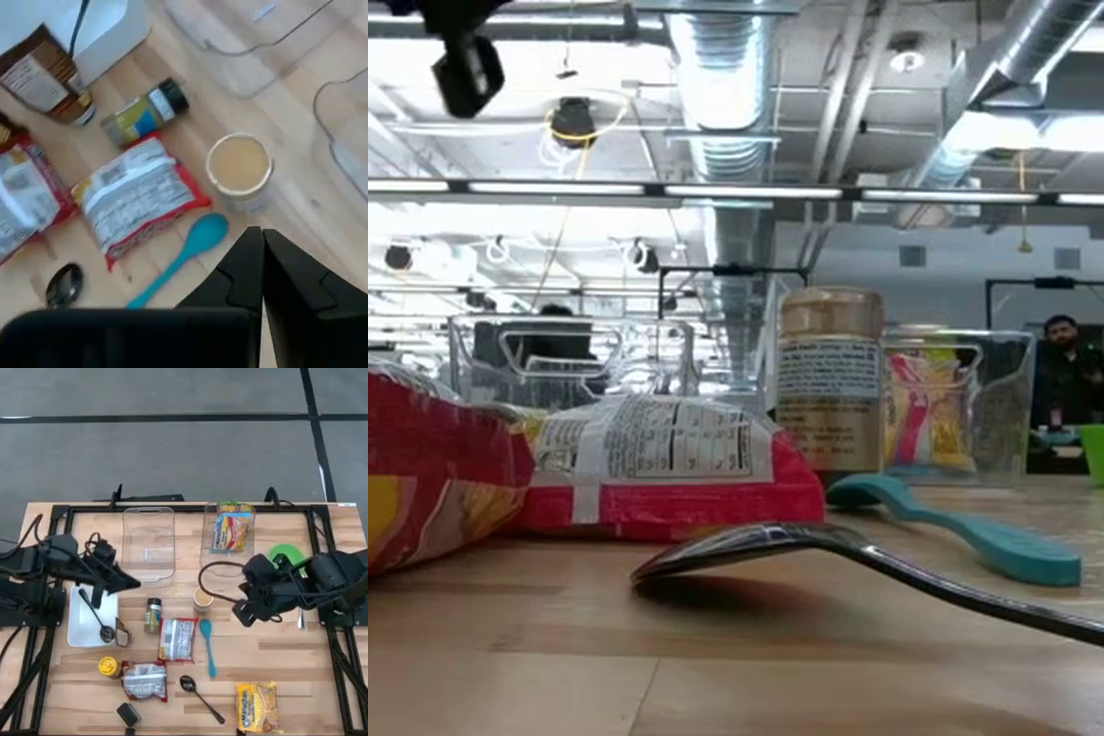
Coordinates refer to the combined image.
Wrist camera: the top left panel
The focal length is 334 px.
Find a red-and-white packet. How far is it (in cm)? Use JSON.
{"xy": [135, 199], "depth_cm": 36.3}
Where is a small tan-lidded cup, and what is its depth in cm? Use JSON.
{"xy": [239, 164], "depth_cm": 29.4}
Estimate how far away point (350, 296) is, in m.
0.063
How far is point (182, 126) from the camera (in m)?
0.432
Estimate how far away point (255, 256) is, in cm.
8.1
